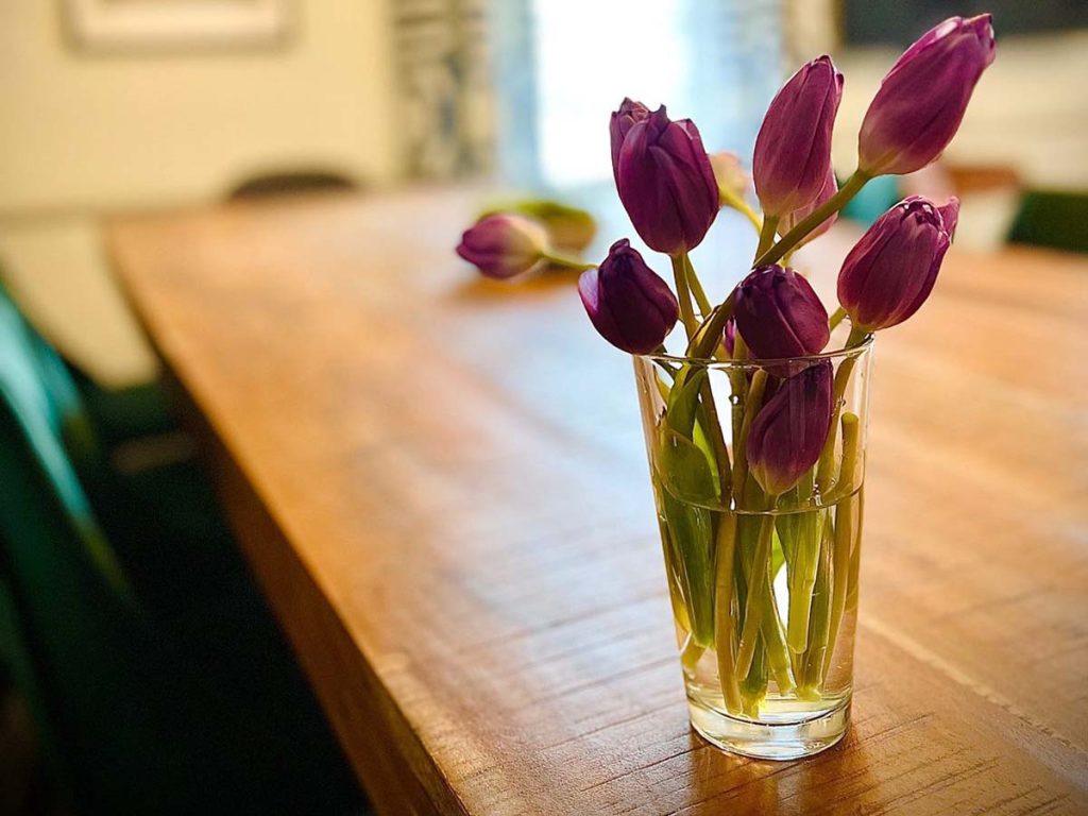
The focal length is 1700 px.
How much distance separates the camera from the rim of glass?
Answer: The rim of glass sits about 61.0 cm away.
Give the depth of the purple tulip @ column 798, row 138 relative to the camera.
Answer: Roughly 60.5 cm from the viewpoint.
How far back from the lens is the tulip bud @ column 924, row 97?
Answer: 58.5 cm from the camera.
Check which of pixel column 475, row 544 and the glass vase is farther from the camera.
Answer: Pixel column 475, row 544 is further away.
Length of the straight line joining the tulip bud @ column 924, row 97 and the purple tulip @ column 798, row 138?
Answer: roughly 4.7 cm
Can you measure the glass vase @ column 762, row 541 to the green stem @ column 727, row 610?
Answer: roughly 3.3 cm
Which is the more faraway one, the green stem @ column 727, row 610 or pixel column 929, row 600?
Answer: Pixel column 929, row 600, it's more distant.
